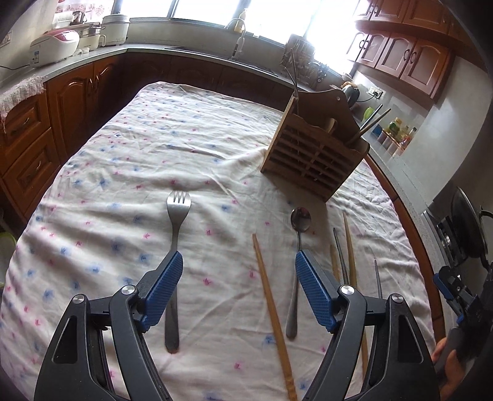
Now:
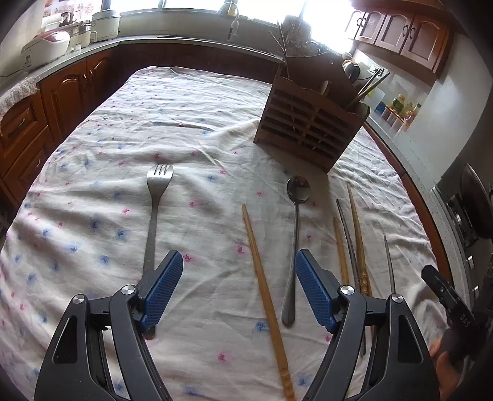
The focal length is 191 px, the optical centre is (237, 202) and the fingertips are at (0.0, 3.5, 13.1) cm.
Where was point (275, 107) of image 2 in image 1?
[284, 141]
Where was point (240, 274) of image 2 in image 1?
[252, 295]
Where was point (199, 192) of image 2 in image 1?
[215, 221]
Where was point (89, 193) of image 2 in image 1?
[107, 215]
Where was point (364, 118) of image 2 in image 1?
[364, 154]
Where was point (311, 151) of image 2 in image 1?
[312, 182]
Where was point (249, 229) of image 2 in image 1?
[259, 256]
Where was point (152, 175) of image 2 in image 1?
[172, 203]
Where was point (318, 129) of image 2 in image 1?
[320, 163]
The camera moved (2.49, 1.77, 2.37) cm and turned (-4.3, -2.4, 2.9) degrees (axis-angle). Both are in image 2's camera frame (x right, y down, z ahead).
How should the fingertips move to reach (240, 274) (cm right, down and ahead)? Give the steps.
In image 1: (252, 295)
Lens distortion: small
With the camera's turn undone = (252, 295) rotated by (4.3, 2.4, -2.9) degrees = (264, 277)
Parallax in x = 264 - 240 = 24 px
Pixels from centre = 264 - 237 = 27 px
Depth = (focal length * move right - pixels from centre * move ahead) / parallax = (191 * 2.49 - 27 * 2.37) / 24 = (475.59 - 63.99) / 24 = 411.6 / 24 = 17.2 cm
Right of the camera ~ 0.3 cm
Down from the camera ~ 6.8 cm
Offset = (right, down, depth) - fingertips = (0.3, 6.8, 17.2) - (0.0, 3.5, 13.1) = (0.3, 3.3, 4.1) cm
Is that point where the fingertips would close? no
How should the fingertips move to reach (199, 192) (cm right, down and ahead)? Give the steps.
In image 1: (215, 221)
Lens distortion: small
With the camera's turn undone = (215, 221) rotated by (4.3, 2.4, -2.9) degrees = (224, 207)
Parallax in x = 224 - 199 = 25 px
Pixels from centre = 224 - 237 = -13 px
Depth = (focal length * move right - pixels from centre * move ahead) / parallax = (191 * 2.49 - (-13) * 2.37) / 25 = (475.59 - (-30.81)) / 25 = 506.4 / 25 = 20.3 cm
Right of the camera = (x - centre x) * depth / focal length = (199 - 237) * 20.3 / 191 = -4.0 cm
Down from the camera = (y - centre y) * depth / focal length = (192 - 202) * 20.3 / 191 = -1.1 cm
Offset = (right, down, depth) - fingertips = (-4.0, -1.1, 20.3) - (0.0, 3.5, 13.1) = (-4.0, -4.6, 7.2) cm
Is that point where the fingertips would close? no
